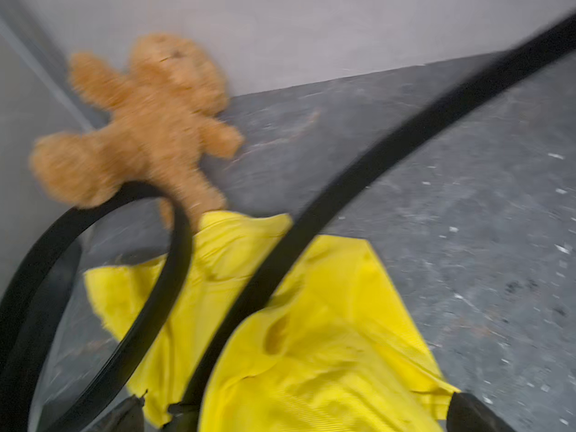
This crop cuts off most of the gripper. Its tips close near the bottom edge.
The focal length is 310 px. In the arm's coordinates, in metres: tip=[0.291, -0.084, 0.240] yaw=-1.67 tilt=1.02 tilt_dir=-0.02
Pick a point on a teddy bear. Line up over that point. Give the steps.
Teddy bear: pixel (162, 102)
Where the gripper would land: (326, 431)
Error right in the image ~ -0.199 m
Error up in the image ~ 0.356 m
Image right, in the arm's axes = (cos(yaw), sin(yaw)) = (cos(-1.67), sin(-1.67)) = (-0.099, -0.995)
Image up, in the arm's axes = (-sin(yaw), cos(yaw)) = (0.995, -0.099)
Move = error right * image right + error up * image up = -0.199 * (-0.099, -0.995) + 0.356 * (0.995, -0.099) = (0.374, 0.163) m
Goal = tip + move = (0.291, -0.084) + (0.374, 0.163) = (0.665, 0.079) m
Length of the move = sqrt(0.374**2 + 0.163**2) = 0.408 m
Already lined up (within 0.02 m)? 0.408 >= 0.02, so no
